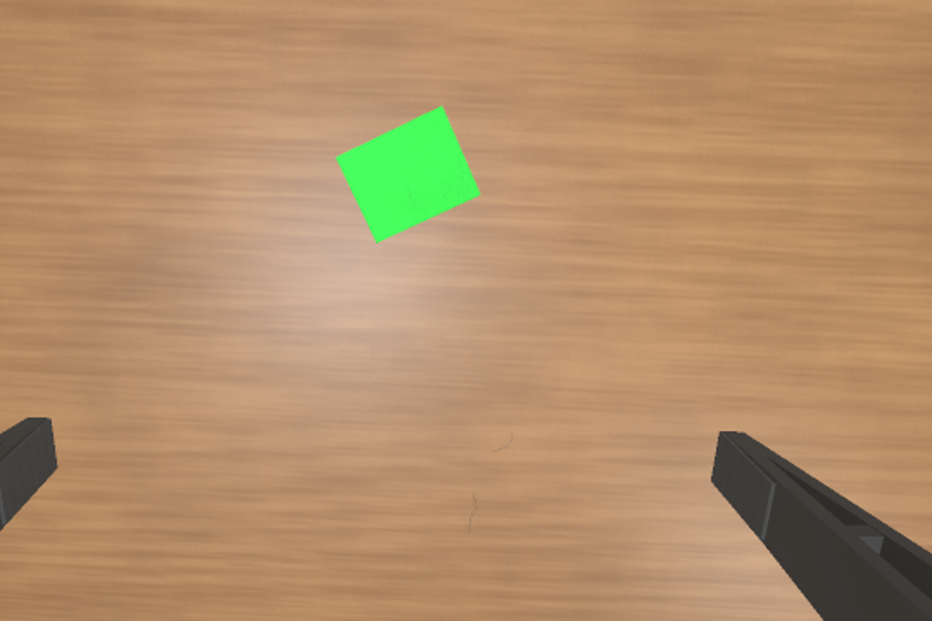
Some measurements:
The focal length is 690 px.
Sighting down the gripper, is the point at 585,257 within 4 cm of that line?
nope
Required end-effector translation to the block at pixel 408,175? Round it.
right by 1 cm; up by 3 cm; forward by 14 cm
What's the distance from the claw tips to the point at 931,78? Round it.
26 cm
Under 13 cm from my fingertips to the point at 796,347?
nope
